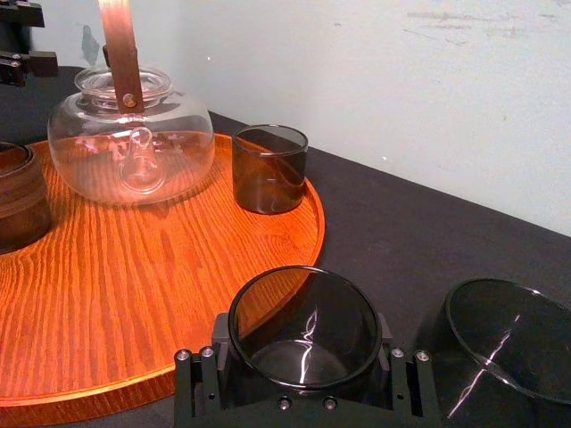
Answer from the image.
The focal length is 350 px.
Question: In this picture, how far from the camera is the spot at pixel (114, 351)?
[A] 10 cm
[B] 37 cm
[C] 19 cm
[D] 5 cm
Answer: [C] 19 cm

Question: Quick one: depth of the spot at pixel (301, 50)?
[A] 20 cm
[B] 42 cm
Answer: [B] 42 cm

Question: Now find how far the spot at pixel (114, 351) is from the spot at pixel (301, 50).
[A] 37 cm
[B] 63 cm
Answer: [A] 37 cm

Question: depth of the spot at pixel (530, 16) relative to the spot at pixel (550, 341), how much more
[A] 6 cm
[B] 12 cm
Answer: [B] 12 cm

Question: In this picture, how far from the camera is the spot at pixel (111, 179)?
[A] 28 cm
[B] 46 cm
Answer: [A] 28 cm

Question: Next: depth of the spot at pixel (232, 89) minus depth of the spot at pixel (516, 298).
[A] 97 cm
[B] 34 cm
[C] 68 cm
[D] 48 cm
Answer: [B] 34 cm

